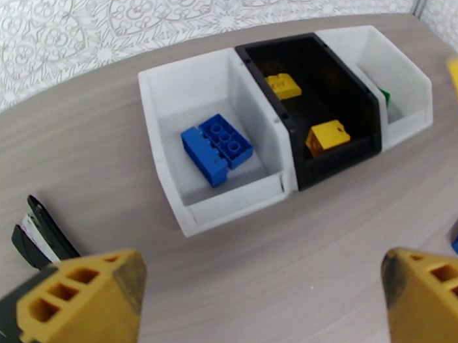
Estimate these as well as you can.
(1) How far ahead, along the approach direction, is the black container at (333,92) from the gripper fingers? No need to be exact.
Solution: About 0.28 metres.
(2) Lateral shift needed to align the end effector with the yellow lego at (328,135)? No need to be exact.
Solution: Right: 0.08 metres.
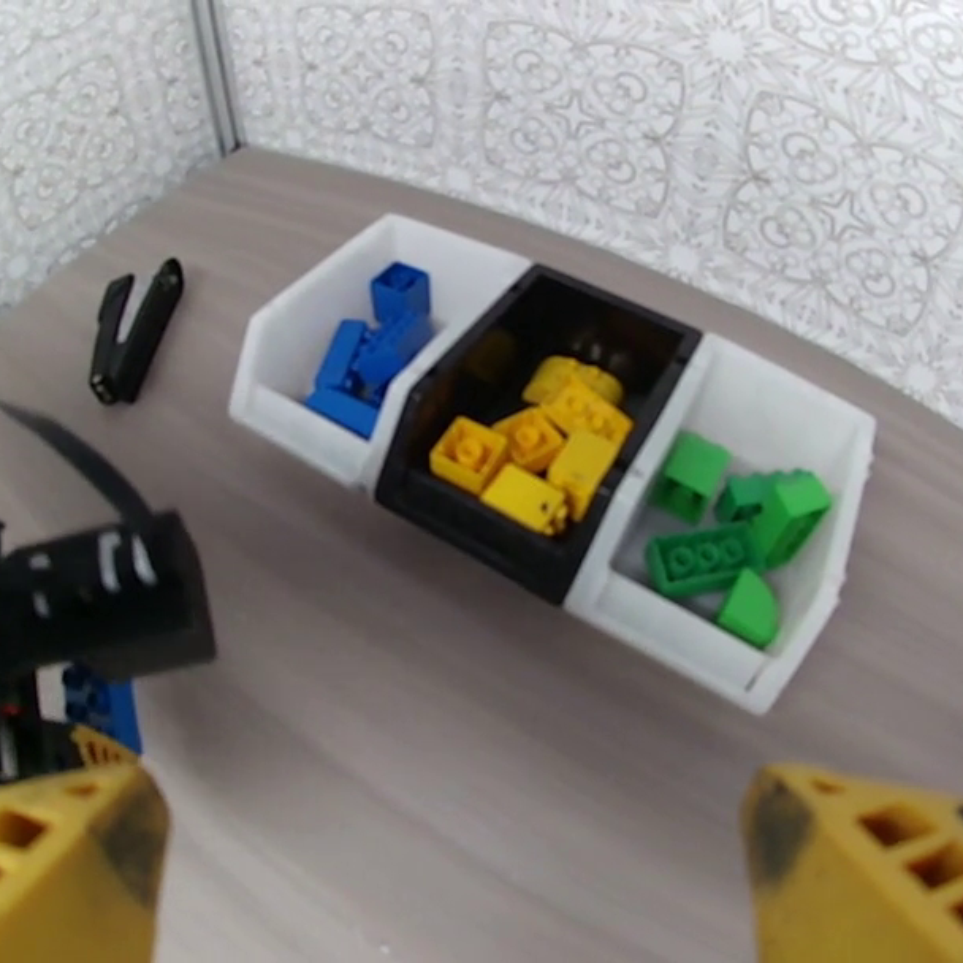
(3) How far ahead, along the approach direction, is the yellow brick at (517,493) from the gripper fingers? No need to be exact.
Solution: About 0.26 metres.
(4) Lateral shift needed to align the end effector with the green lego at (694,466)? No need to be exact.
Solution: Right: 0.13 metres.
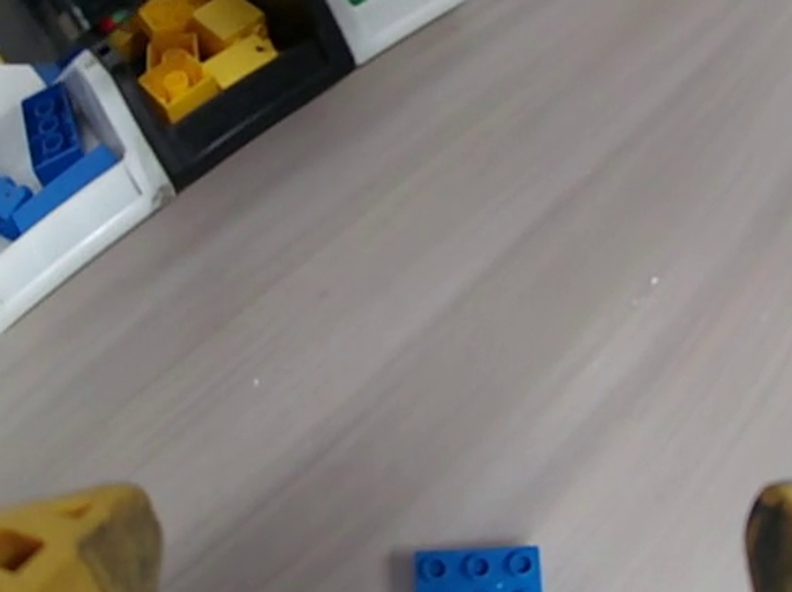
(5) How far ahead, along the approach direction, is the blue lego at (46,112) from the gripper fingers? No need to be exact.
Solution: About 0.27 metres.
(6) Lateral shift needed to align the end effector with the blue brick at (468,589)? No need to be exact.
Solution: Right: 0.01 metres.
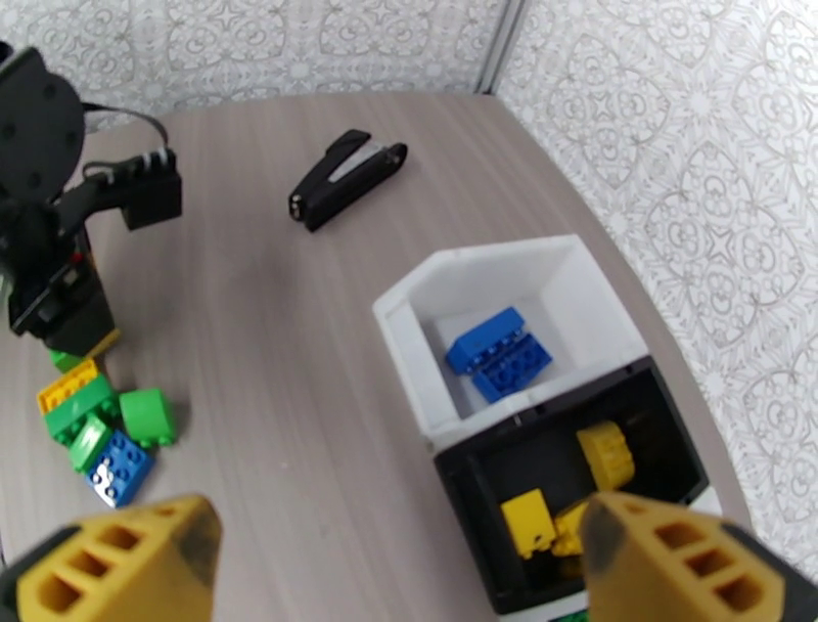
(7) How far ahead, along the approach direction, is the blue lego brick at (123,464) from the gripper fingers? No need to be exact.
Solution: About 0.10 metres.
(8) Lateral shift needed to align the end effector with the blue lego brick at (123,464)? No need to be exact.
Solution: Left: 0.19 metres.
